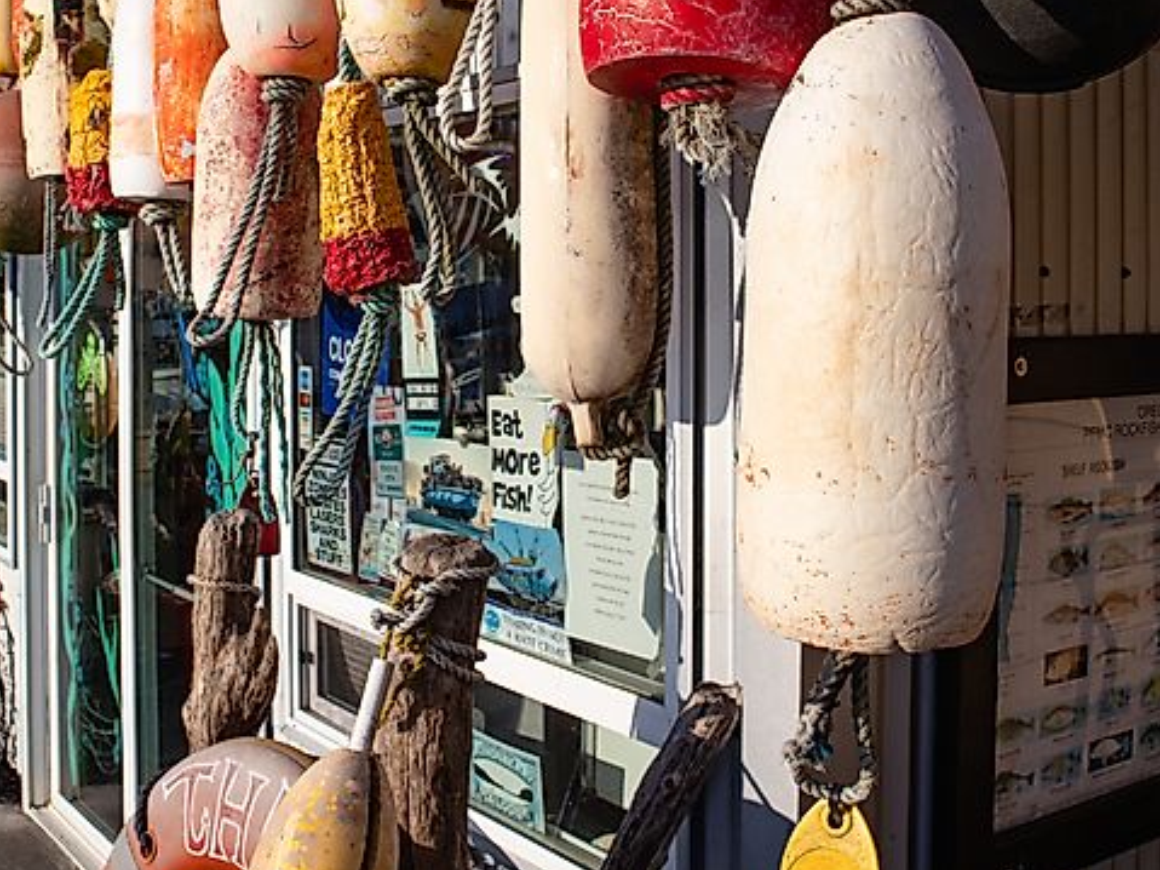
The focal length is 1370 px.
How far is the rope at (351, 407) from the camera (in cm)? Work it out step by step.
Opposite edges: (386, 287), (309, 498)
Physical span ≈ 26.4 cm
Apparent span = √((386 - 309)² + (498 - 287)²) = 225 px
Depth = focal length · physical span / apparent span = 1370 · 26.4 / 225 = 160.7 cm
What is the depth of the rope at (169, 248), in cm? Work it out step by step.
Opposite edges: (148, 203), (190, 307)
Physical span ≈ 16.0 cm
Apparent span = √((190 - 148)² + (307 - 203)²) = 112 px
Depth = focal length · physical span / apparent span = 1370 · 16.0 / 112 = 195.7 cm
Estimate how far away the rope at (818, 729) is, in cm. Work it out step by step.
Opposite edges: (838, 652), (838, 807)
Physical span ≈ 11.9 cm
Apparent span = 807 - 652 = 155 px
Depth = focal length · physical span / apparent span = 1370 · 11.9 / 155 = 105.2 cm
